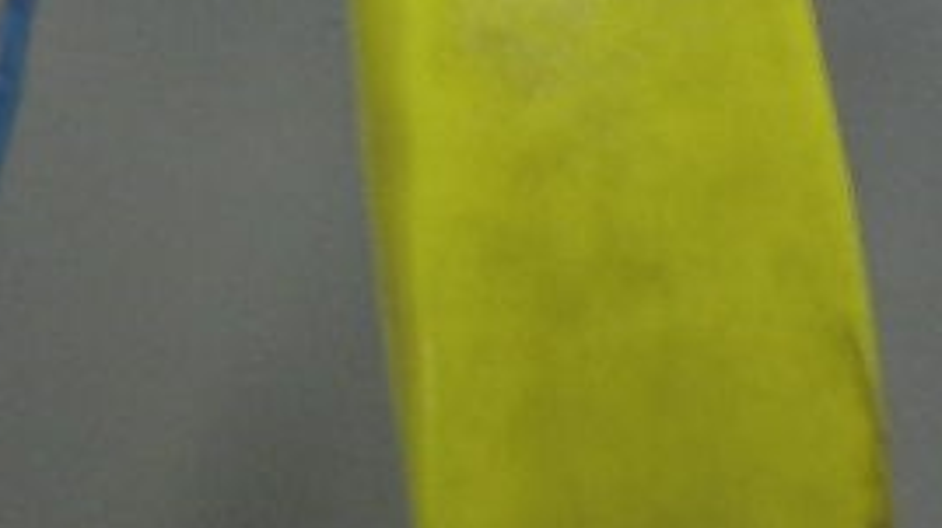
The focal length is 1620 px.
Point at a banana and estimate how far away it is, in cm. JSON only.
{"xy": [628, 323], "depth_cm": 12.3}
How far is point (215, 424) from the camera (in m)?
0.386
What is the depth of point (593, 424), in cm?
12.2
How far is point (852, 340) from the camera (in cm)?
12.8
